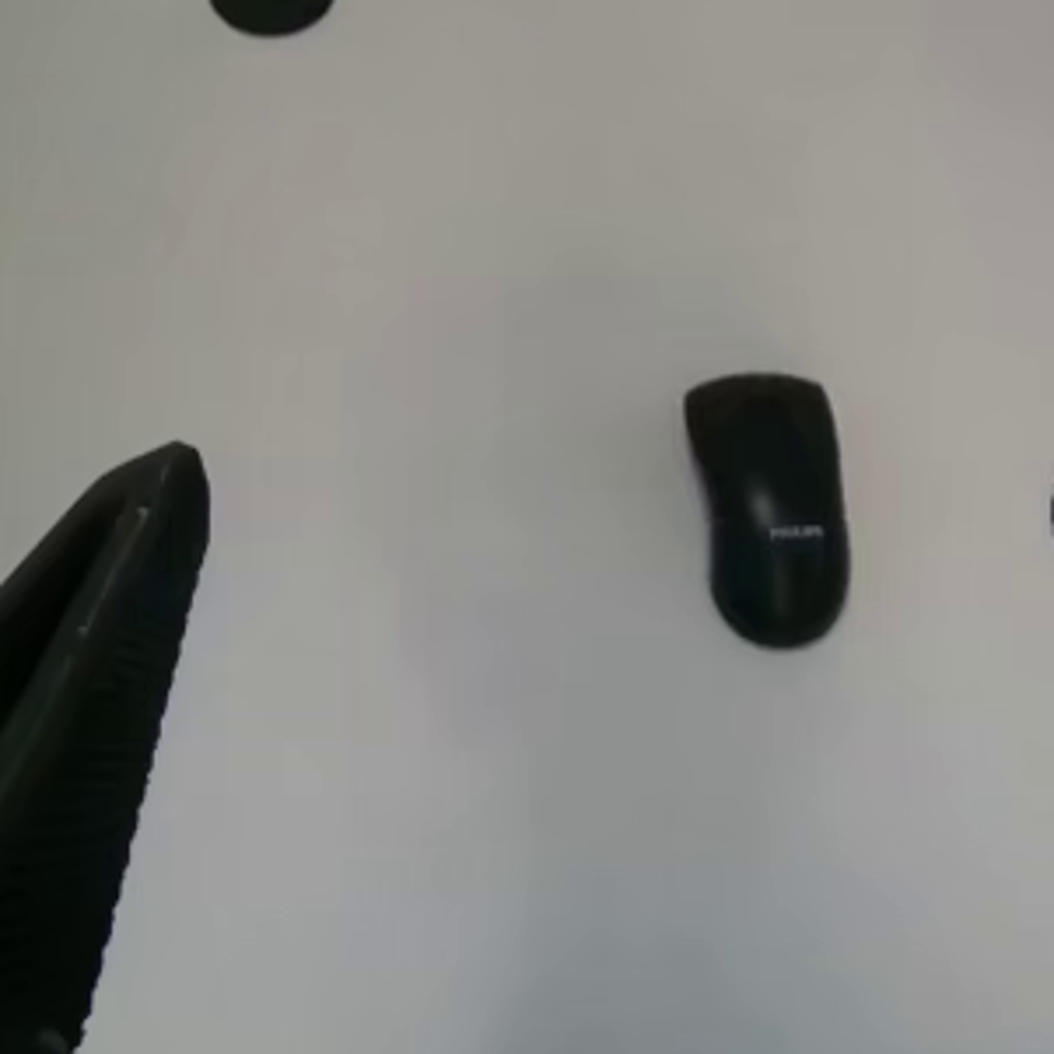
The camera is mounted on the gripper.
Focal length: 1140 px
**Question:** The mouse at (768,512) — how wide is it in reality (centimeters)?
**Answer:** 5 cm.

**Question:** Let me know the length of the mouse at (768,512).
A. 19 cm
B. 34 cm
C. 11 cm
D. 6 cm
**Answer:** C

